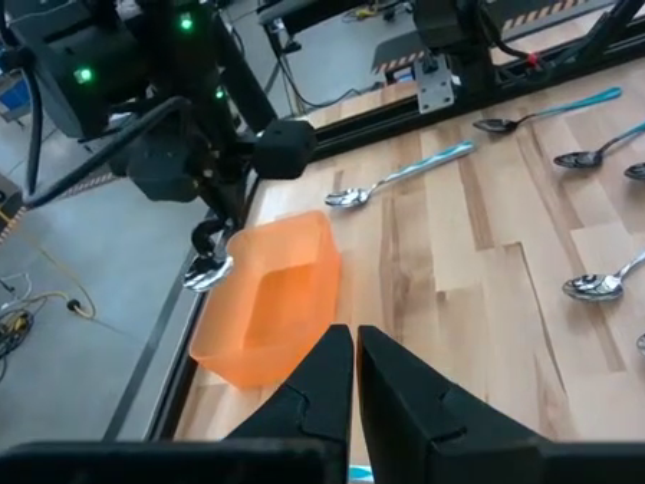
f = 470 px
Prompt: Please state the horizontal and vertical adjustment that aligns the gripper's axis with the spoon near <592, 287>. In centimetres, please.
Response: Right 21.5 centimetres, down 9.0 centimetres.

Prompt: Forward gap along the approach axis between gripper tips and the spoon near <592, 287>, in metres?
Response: 0.247 metres.

